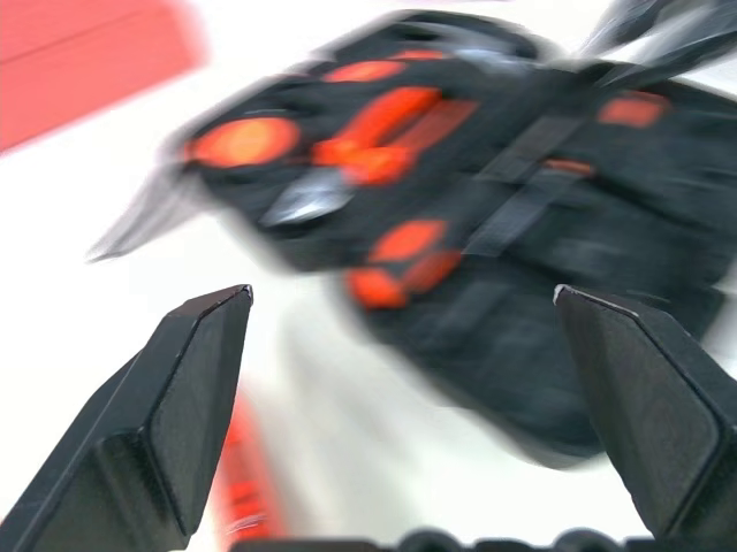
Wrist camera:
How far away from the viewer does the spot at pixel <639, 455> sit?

Roughly 74 mm from the viewpoint.

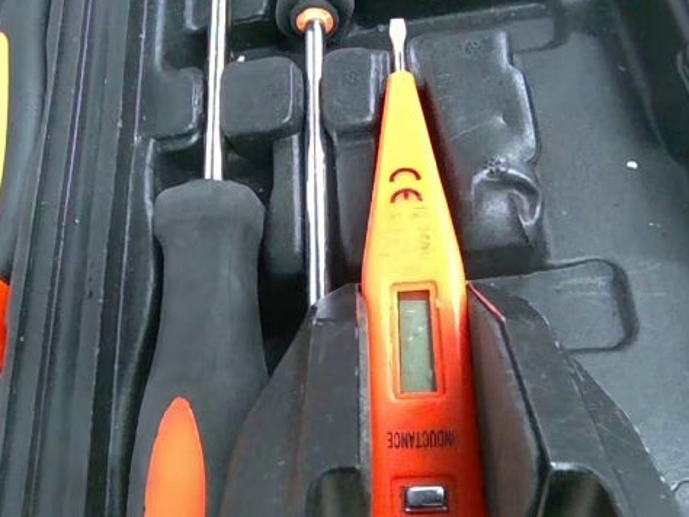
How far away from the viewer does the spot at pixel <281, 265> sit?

Roughly 113 mm from the viewpoint.

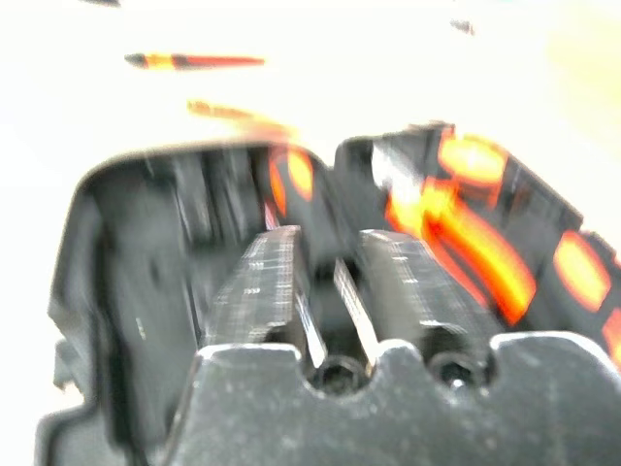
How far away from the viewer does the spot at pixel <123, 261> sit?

Roughly 197 mm from the viewpoint.

